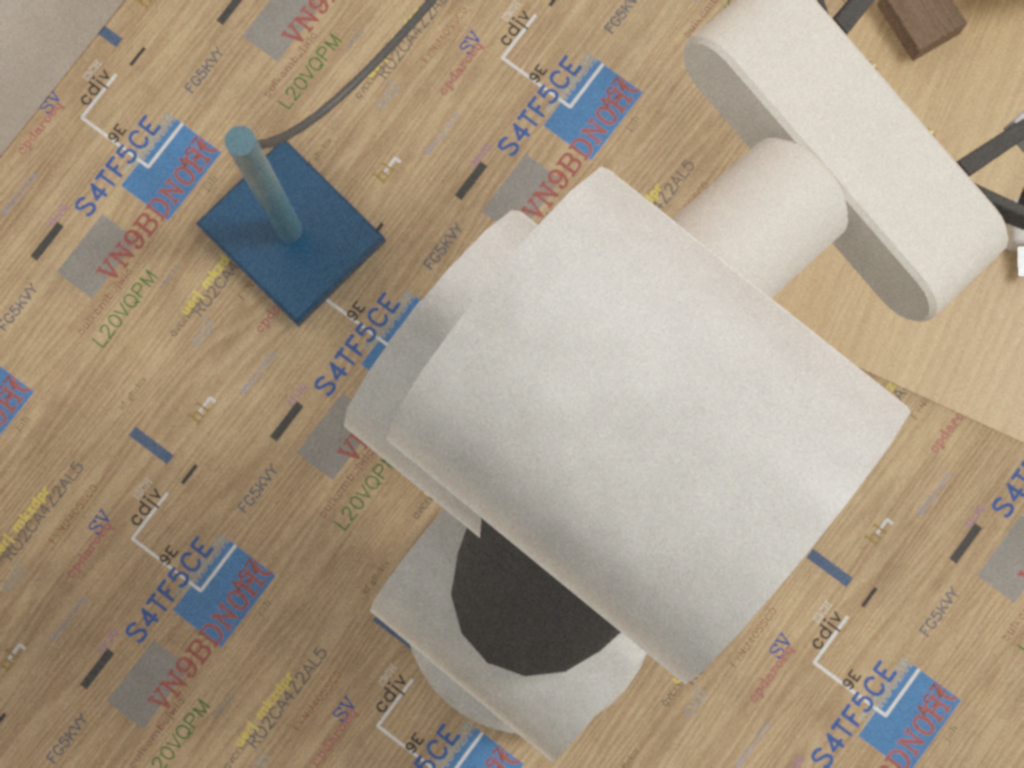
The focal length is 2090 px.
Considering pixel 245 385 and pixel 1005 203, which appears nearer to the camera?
pixel 1005 203

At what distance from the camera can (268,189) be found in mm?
1031

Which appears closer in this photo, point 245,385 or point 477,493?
point 477,493

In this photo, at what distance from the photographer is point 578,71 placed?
3.883 feet

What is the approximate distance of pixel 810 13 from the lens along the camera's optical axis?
2.621 feet

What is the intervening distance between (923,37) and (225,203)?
1.307 ft

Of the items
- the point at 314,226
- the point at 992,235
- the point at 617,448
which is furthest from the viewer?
the point at 314,226

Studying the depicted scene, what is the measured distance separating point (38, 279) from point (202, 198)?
10.2 centimetres

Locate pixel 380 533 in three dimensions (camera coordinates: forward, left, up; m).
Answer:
(1.151, 0.072, -0.082)

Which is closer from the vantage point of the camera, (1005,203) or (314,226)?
(1005,203)

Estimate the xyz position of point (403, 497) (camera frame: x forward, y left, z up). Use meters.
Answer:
(1.153, 0.060, -0.063)

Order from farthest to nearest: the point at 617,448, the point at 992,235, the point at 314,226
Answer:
the point at 314,226, the point at 992,235, the point at 617,448

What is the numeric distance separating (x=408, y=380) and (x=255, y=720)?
47.1 cm

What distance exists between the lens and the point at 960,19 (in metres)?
1.16

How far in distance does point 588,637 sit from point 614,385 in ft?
0.85

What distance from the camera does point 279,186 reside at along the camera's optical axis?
105.0 centimetres

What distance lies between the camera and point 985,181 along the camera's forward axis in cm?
117.2

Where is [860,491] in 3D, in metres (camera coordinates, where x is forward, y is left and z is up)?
(1.152, -0.192, -0.059)

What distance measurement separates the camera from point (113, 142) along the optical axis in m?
1.18

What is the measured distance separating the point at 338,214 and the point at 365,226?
17 millimetres

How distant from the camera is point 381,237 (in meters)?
1.16

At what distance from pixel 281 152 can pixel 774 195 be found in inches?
17.88

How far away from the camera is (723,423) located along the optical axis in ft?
1.81
